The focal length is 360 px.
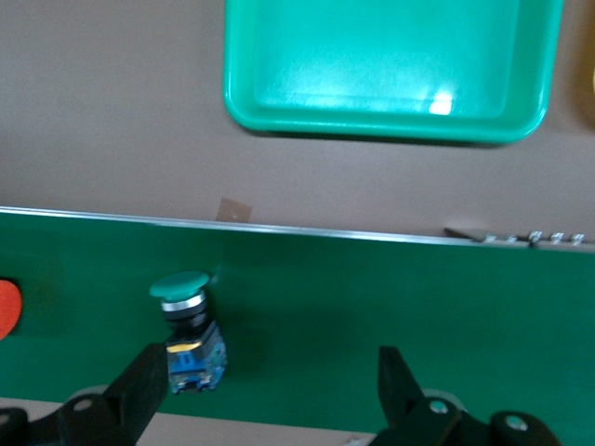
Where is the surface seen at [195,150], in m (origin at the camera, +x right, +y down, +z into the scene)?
(-0.092, -0.065, 0.317)

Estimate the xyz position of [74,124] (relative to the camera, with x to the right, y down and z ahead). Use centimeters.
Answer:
(-20.2, -9.1, 32.1)

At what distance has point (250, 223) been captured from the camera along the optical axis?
323mm

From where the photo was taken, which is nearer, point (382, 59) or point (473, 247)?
point (473, 247)

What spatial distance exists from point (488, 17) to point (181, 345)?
1.117ft

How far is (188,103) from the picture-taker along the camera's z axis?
0.312 m

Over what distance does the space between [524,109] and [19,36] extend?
16.93 inches

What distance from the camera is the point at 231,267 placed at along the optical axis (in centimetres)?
25.6

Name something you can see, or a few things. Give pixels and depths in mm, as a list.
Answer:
- green-capped button [186,326]: 244 mm
- green tray [390,121]: 289 mm

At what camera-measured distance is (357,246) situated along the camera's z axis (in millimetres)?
250

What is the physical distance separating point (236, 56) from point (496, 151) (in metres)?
0.230

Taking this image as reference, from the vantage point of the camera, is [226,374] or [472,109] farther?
[472,109]

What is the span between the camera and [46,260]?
0.867 ft

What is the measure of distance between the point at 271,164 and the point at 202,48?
115mm

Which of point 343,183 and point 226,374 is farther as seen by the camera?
point 343,183

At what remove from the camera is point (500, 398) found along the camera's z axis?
0.259 meters

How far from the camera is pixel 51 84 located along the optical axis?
0.317 m

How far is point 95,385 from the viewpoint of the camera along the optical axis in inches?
10.80
